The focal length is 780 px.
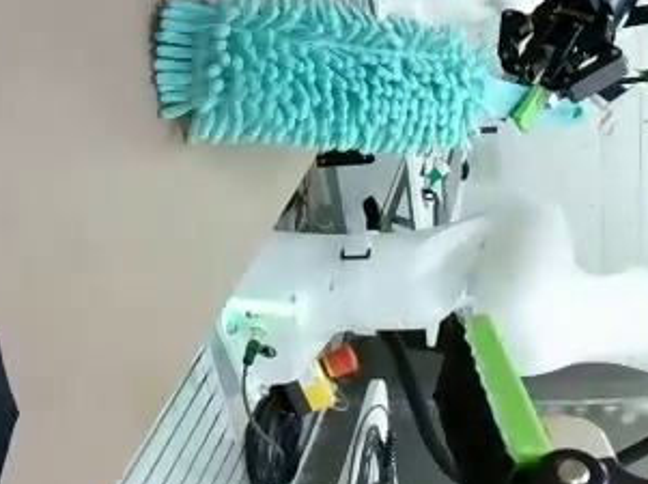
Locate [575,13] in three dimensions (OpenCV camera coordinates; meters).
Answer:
(0.222, -0.191, 0.635)

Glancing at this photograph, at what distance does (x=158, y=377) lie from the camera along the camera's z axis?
465mm

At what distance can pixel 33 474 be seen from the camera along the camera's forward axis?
1.121 feet

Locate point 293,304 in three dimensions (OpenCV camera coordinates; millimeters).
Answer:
(-32, 69, 860)

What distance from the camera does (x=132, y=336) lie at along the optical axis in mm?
435

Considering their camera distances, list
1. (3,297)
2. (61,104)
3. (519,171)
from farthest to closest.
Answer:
(519,171)
(61,104)
(3,297)

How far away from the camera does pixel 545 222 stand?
0.843m

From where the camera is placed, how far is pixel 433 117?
560mm

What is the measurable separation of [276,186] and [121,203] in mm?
259

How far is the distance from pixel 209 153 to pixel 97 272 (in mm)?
165

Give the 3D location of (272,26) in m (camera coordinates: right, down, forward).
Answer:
(-0.031, -0.134, 0.475)

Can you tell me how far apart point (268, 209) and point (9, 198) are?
332 mm

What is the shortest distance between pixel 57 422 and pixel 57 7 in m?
0.207

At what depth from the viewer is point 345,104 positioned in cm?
51.9

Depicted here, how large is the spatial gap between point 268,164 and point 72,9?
0.962 feet

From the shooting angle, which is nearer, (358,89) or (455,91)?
(358,89)

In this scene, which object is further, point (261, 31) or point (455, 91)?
point (455, 91)

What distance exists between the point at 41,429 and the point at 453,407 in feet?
0.868

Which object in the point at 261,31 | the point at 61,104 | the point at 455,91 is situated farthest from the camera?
the point at 455,91

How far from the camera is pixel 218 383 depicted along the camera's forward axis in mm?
894

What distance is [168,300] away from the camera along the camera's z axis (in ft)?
1.566

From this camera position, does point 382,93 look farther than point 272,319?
No

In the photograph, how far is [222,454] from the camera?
35.88 inches
